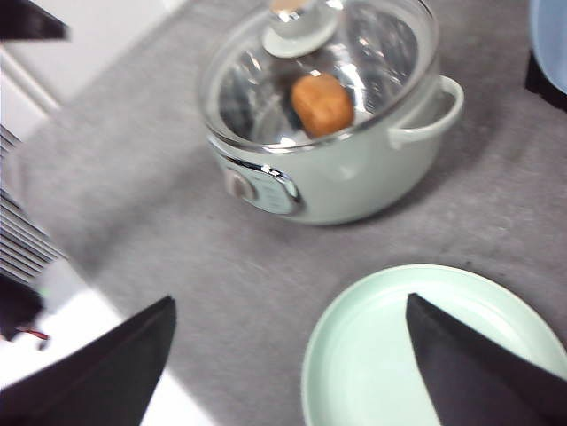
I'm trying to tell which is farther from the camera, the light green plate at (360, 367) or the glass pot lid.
the glass pot lid
